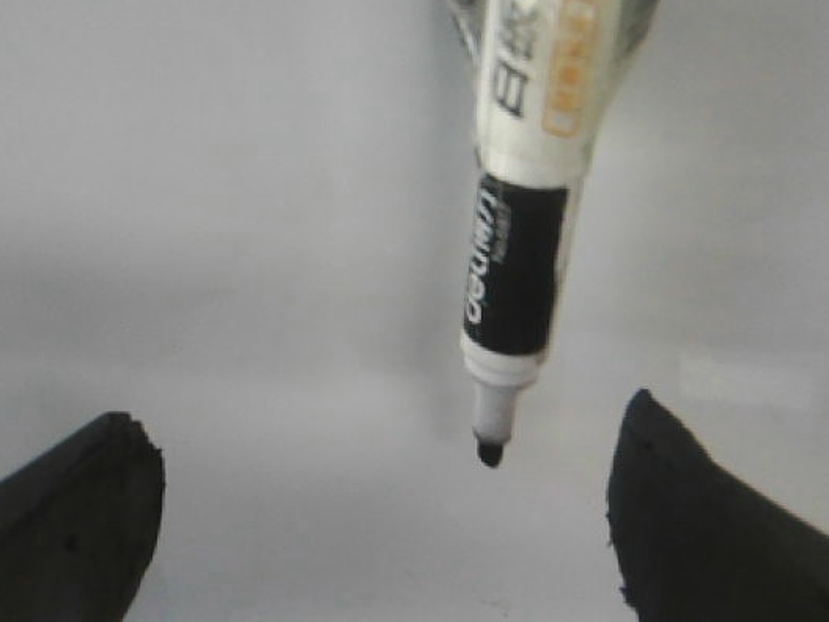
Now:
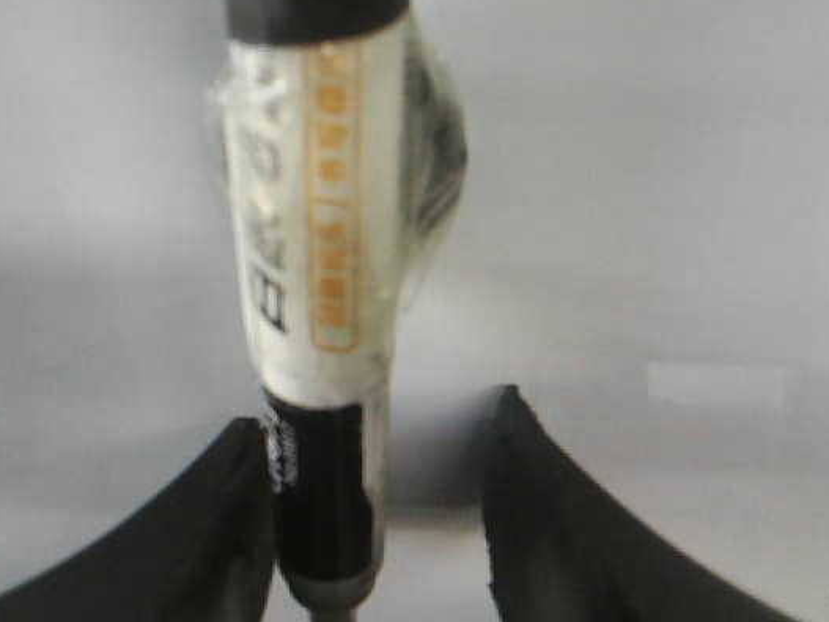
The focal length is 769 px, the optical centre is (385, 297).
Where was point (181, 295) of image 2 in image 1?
[382, 135]
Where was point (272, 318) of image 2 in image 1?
[511, 106]
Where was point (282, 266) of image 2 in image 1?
[531, 56]
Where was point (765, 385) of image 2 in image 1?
out of view
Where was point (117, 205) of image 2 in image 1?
[344, 51]
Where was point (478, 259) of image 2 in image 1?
[638, 108]
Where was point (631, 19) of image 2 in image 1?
out of view
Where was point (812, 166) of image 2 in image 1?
out of view
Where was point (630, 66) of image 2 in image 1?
out of view
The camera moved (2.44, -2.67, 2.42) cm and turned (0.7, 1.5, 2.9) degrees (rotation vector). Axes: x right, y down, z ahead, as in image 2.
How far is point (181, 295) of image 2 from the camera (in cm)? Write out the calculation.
Same point in image 1: (382, 135)
Lens distortion: small
Without the rotation = (382, 135) rotated by (-0.7, -1.5, -2.9) degrees = (354, 146)
Parallax in x = 354 − 181 = 173 px
Pixels from centre = 354 − 385 = -31 px
Depth = (focal length × move right − pixels from centre × move ahead) ÷ parallax = (769 × 2.44 − (-31) × 2.42) ÷ 173 = (1876.36 − (-75.02)) ÷ 173 = 1951.38 ÷ 173 = 11.3 cm
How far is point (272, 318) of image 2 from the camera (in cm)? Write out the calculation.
Same point in image 1: (511, 106)
Lens distortion: small
Without the rotation = (511, 106) rotated by (-0.7, -1.5, -2.9) degrees = (481, 111)
Parallax in x = 481 − 272 = 209 px
Pixels from centre = 481 − 385 = 96 px
Depth = (focal length × move right − pixels from centre × move ahead) ÷ parallax = (769 × 2.44 − 96 × 2.42) ÷ 209 = (1876.36 − 232.32) ÷ 209 = 1644.04 ÷ 209 = 7.9 cm
